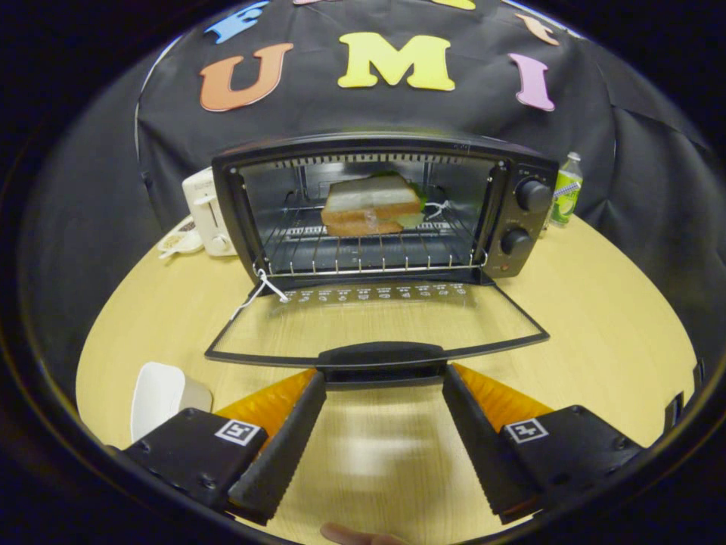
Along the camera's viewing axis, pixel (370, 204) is 24.0 centimetres out.
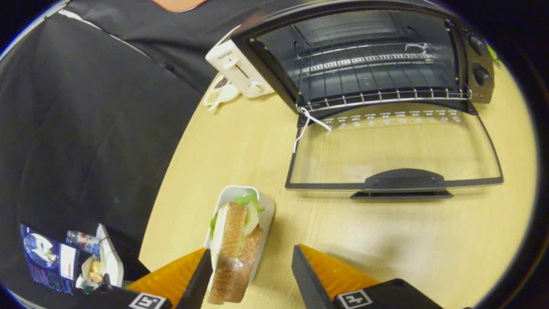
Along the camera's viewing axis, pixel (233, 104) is 45.9 centimetres out.
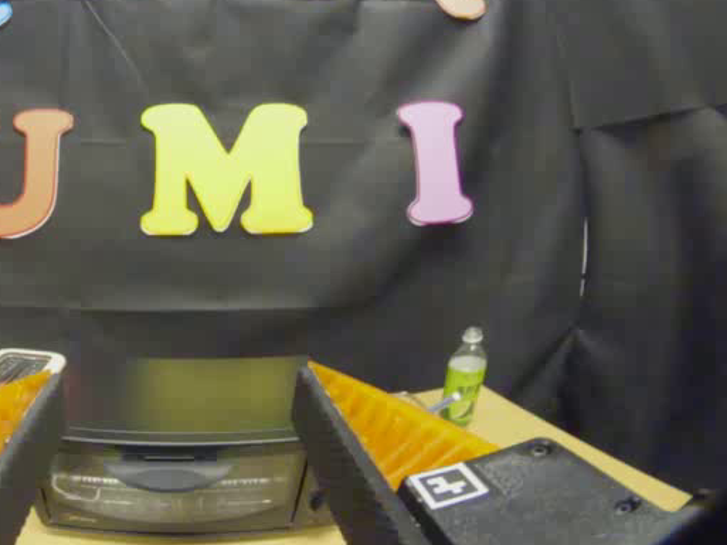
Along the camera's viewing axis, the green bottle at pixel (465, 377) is 66.5 centimetres out.
